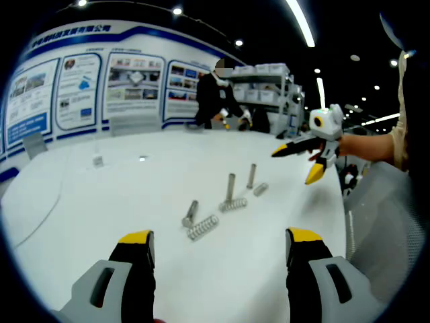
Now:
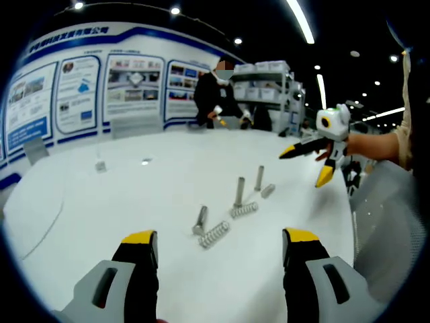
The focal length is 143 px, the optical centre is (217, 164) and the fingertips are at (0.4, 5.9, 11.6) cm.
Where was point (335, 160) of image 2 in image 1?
[326, 158]
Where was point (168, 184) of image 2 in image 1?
[163, 180]
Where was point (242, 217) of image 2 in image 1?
[231, 212]
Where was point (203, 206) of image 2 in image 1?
[194, 201]
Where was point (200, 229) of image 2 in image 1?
[189, 222]
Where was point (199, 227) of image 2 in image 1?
[188, 220]
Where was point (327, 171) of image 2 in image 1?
[318, 168]
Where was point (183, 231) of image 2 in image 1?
[174, 224]
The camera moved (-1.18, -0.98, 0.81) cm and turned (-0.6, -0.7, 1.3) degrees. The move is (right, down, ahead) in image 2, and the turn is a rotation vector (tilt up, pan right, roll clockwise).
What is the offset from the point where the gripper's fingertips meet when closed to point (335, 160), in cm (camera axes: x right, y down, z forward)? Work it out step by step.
In image 1: (326, 158)
Lens distortion: too large to triangulate
Depth by eye ≈ 20.6 cm
Right of the camera ≈ 23.0 cm
Down from the camera ≈ -0.9 cm
From the fingertips = (right, down, depth) - fingertips = (23.0, -0.9, 20.6) - (0.4, 5.9, 11.6) = (22.6, -6.8, 9.0) cm
Would closing now pinch that exact spot? no
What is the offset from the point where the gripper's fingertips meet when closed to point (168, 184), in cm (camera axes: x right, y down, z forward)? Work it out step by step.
In image 1: (163, 180)
Lens distortion: small
Corrected for the turn = (163, 180) rotated by (0.6, 0.7, -1.3) degrees = (165, 180)
Shift in y = 180 - 184 = -4 px, too small to triangulate
Depth by eye ≈ 31.9 cm
Right of the camera ≈ -11.2 cm
Down from the camera ≈ 4.5 cm
From the fingertips = (right, down, depth) - fingertips = (-11.2, 4.5, 31.9) - (0.4, 5.9, 11.6) = (-11.6, -1.4, 20.3) cm
Would closing now pinch that exact spot? no
